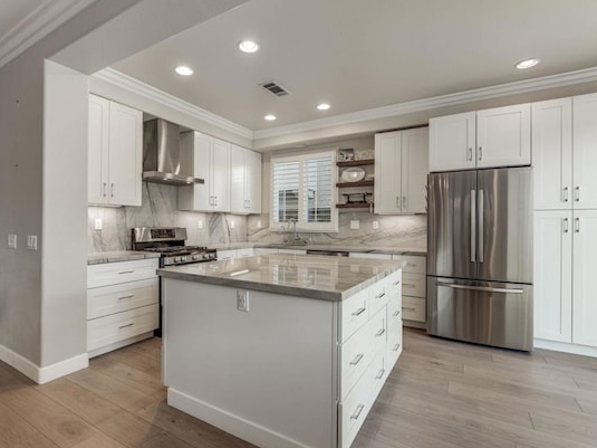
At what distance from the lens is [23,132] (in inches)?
99.1

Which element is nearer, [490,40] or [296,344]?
[296,344]

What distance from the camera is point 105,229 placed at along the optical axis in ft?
11.4

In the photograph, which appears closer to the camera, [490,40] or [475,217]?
[490,40]

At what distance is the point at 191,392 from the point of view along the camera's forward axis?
1.99 m

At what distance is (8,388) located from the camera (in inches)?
88.4

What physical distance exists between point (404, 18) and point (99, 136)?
9.22ft

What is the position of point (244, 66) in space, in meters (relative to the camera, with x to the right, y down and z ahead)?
(-0.50, -1.44, 3.01)

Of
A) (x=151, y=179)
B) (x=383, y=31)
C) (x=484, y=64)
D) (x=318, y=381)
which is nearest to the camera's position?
(x=318, y=381)

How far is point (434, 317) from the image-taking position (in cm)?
360

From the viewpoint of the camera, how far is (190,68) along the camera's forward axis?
3.02m

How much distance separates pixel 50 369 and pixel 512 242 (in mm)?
4089

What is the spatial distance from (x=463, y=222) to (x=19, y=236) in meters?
4.01

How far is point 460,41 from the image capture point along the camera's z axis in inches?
106

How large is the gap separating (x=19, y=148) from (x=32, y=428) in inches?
81.6

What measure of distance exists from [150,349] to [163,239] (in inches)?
53.0

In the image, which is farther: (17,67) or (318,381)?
(17,67)

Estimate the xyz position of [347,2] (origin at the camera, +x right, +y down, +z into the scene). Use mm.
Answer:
(313, -1437, 2182)

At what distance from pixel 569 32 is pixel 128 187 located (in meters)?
4.02

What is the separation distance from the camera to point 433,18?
2.39 meters

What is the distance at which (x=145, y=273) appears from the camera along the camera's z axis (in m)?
3.24

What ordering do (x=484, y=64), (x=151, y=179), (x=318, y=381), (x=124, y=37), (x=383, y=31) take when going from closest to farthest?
(x=318, y=381)
(x=124, y=37)
(x=383, y=31)
(x=484, y=64)
(x=151, y=179)

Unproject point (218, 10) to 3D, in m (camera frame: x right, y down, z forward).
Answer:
(-0.45, -1.19, 1.83)
